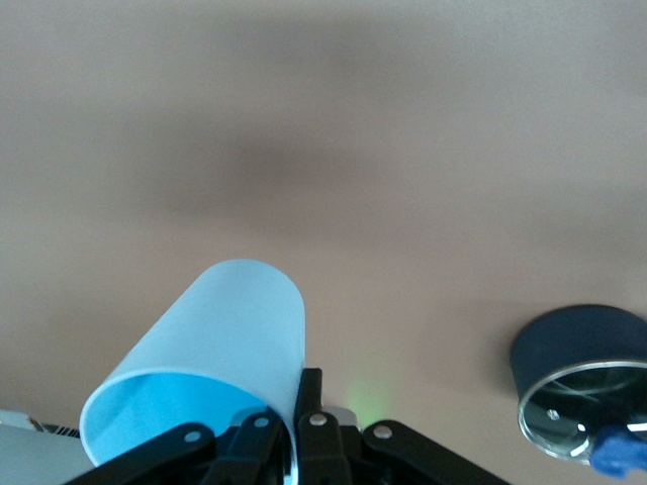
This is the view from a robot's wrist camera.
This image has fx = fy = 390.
less depth (point (x=34, y=345) vs point (x=422, y=300)): point (x=422, y=300)
distance camera to point (x=3, y=125): 18 inches
nearer item, point (x=478, y=364) vs point (x=468, y=39): point (x=468, y=39)
point (x=521, y=167) vs point (x=256, y=449) nearer: point (x=256, y=449)
straight-line distance point (x=3, y=125) to point (x=422, y=300): 21 inches
range point (x=521, y=167) to point (x=478, y=364): 11 inches
